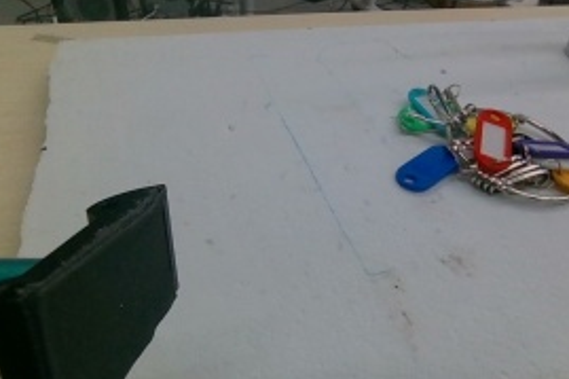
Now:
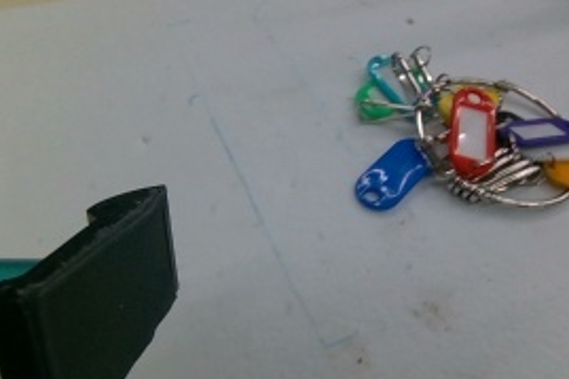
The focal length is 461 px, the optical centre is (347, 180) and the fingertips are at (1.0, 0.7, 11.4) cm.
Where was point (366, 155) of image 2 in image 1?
[405, 154]
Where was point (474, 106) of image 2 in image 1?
[495, 123]
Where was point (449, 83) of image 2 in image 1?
[475, 111]
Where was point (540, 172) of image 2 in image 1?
[548, 176]
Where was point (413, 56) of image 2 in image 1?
[446, 91]
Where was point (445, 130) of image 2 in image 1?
[471, 138]
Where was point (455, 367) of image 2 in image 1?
[475, 301]
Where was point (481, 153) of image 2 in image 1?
[499, 154]
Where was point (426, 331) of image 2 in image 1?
[451, 274]
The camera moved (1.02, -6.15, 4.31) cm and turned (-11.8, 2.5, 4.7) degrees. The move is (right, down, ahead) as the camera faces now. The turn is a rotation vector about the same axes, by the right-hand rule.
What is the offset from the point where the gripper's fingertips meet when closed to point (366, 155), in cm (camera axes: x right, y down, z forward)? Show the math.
In image 1: (405, 154)
Lens distortion: small
Without the rotation = (405, 154) rotated by (11.8, -2.5, -4.7) degrees = (380, 53)
Disparity in y = 53 − 155 = -102 px
Pixels from centre = 53 − 180 = -127 px
Depth = (focal length × move down − pixels from centre × move ahead) ÷ disparity = (461 × (-6.15) − (-127) × 4.31) ÷ (-102) = (-2835.15 − (-547.37)) ÷ (-102) = -2287.78 ÷ (-102) = 22.4 cm
Right of the camera = (x − centre x) × depth ÷ focal length = (366 − 347) × 22.4 ÷ 461 = 0.9 cm
Down from the camera = (y − centre y) × depth ÷ focal length = (155 − 180) × 22.4 ÷ 461 = -1.2 cm
Offset = (right, down, depth) − fingertips = (0.9, -1.2, 22.4) − (1.0, 0.7, 11.4) = (-0.1, -1.9, 11.0) cm
Would closing now pinch that exact spot? no
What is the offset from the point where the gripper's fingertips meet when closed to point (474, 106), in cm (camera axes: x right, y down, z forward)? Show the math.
In image 1: (495, 123)
Lens distortion: small
Without the rotation = (495, 123) rotated by (11.8, -2.5, -4.7) degrees = (471, 12)
Disparity in y = 12 − 106 = -94 px
Pixels from centre = 12 − 180 = -168 px
Depth = (focal length × move down − pixels from centre × move ahead) ÷ disparity = (461 × (-6.15) − (-168) × 4.31) ÷ (-94) = (-2835.15 − (-724.08)) ÷ (-94) = -2111.07 ÷ (-94) = 22.5 cm
Right of the camera = (x − centre x) × depth ÷ focal length = (474 − 347) × 22.5 ÷ 461 = 6.2 cm
Down from the camera = (y − centre y) × depth ÷ focal length = (106 − 180) × 22.5 ÷ 461 = -3.6 cm
Offset = (right, down, depth) − fingertips = (6.2, -3.6, 22.5) − (1.0, 0.7, 11.4) = (5.2, -4.3, 11.1) cm
Would closing now pinch that exact spot? no
